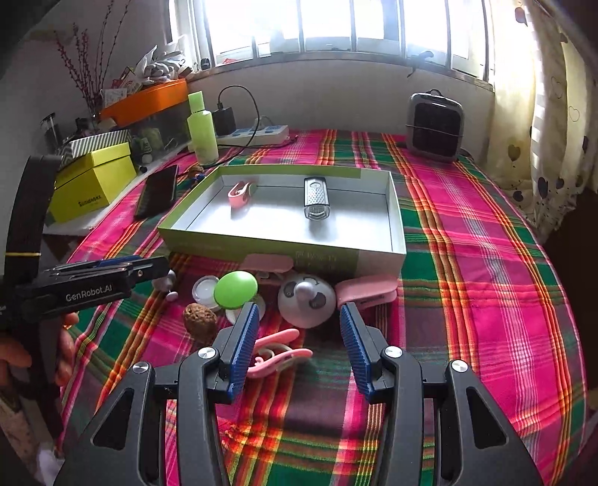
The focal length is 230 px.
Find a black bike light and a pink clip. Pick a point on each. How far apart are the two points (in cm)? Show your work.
Black bike light: at (314, 197), depth ≈ 24.4 cm
Pink clip: at (239, 194), depth ≈ 27.5 cm
Gap across the image ≈ 9.3 cm
Depth gap = 27.5 − 24.4 = 3.1 cm
Total distance = √(gap across the image² + depth gap²) = √(9.3² + 3.1²) = 9.8 cm
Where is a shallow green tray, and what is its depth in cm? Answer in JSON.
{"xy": [284, 249], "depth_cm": 18.5}
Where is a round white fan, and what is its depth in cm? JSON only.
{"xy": [307, 298], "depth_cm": 16.1}
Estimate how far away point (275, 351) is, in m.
0.14
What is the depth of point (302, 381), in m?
0.14
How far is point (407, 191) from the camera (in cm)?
28.9
